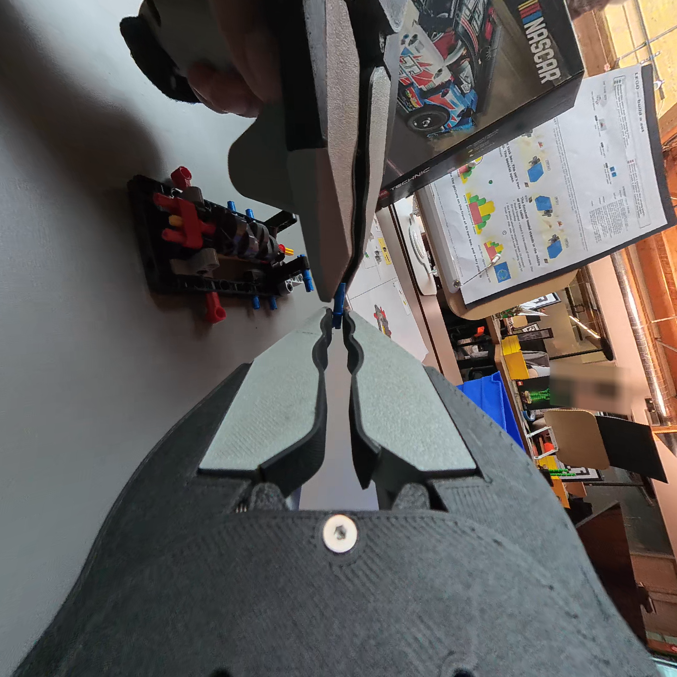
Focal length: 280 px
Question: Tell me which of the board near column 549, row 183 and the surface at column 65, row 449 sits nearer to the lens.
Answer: the surface at column 65, row 449

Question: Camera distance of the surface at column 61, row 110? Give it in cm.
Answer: 12.2 centimeters

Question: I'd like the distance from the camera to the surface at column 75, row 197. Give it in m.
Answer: 0.119 meters

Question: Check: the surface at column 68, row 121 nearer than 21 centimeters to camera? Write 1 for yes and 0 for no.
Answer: 1

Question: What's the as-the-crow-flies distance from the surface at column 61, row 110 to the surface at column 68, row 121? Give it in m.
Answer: 0.004 meters

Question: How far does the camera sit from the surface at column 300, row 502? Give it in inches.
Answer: 7.0 inches

